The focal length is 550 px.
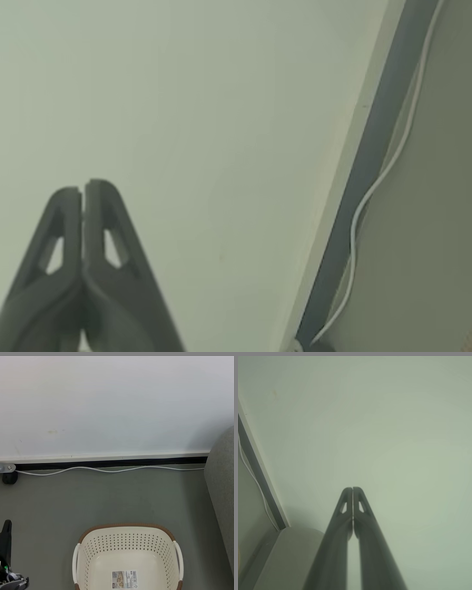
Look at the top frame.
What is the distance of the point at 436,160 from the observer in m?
0.774

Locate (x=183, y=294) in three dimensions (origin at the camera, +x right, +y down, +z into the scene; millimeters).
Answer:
(-86, 191, 904)

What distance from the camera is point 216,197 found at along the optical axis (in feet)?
2.699

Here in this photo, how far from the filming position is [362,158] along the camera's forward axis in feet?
2.809

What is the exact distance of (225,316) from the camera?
38.06 inches

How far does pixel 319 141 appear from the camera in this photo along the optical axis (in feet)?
2.718

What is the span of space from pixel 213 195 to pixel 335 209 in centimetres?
19.1

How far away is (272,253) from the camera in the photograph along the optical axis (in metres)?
0.921

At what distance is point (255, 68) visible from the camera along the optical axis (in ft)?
2.393

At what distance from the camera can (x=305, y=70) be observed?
2.487 feet

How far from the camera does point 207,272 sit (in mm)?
898

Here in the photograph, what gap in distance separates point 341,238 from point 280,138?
0.721ft

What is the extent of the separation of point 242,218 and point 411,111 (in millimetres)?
269

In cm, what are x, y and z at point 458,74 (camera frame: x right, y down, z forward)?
(25.2, -12.2, 73.4)

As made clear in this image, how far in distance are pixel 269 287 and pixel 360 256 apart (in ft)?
0.488

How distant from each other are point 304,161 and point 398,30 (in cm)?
21.1

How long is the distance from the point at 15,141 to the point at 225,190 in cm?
31.3

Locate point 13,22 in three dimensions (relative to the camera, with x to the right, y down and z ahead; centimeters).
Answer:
(-24.9, -17.7, 58.1)
